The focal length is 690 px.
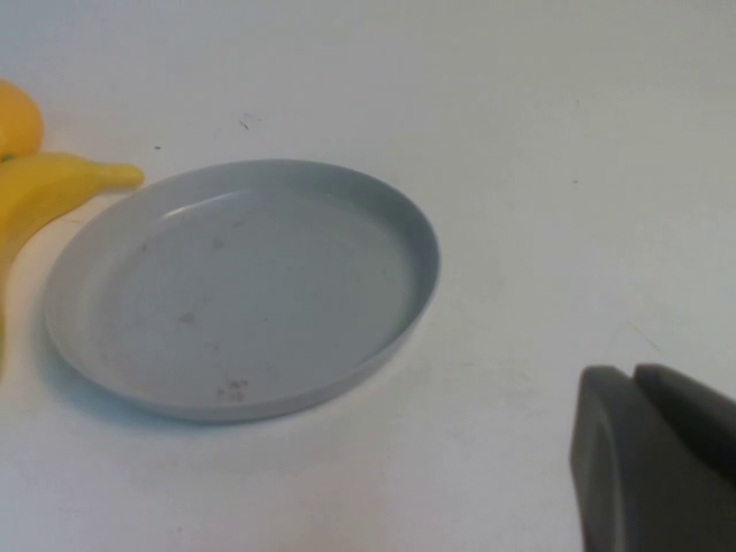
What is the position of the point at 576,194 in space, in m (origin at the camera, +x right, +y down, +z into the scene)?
(0.125, -0.051, 0.398)

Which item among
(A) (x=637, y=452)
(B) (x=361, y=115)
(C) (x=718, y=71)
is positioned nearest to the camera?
(A) (x=637, y=452)

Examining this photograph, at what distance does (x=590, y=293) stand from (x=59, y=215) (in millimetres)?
286

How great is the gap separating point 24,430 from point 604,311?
0.839 feet

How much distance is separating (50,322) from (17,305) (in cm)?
3.6

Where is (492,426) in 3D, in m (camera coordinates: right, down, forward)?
(0.054, 0.057, 0.276)

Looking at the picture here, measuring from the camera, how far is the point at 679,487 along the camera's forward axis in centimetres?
7.3

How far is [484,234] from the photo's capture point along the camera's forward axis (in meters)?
0.371

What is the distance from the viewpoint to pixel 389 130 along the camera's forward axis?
456mm

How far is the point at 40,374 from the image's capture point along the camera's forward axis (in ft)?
0.979

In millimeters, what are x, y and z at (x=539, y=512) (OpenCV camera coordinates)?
(65, 81, 248)

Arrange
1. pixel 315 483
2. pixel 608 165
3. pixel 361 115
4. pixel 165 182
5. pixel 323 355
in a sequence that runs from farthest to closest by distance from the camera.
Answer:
pixel 361 115 → pixel 608 165 → pixel 165 182 → pixel 323 355 → pixel 315 483

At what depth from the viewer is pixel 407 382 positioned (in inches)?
11.54

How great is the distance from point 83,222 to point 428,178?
0.198 m

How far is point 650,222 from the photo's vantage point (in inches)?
14.85

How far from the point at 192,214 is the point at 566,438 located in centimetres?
22.7

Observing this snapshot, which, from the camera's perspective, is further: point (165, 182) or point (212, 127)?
point (212, 127)

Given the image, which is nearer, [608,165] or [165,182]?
[165,182]

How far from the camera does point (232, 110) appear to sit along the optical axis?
478 mm

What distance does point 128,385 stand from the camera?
0.957ft

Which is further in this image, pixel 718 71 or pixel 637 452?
pixel 718 71

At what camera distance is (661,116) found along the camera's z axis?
1.533 feet

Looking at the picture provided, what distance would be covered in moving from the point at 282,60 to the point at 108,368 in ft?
1.061
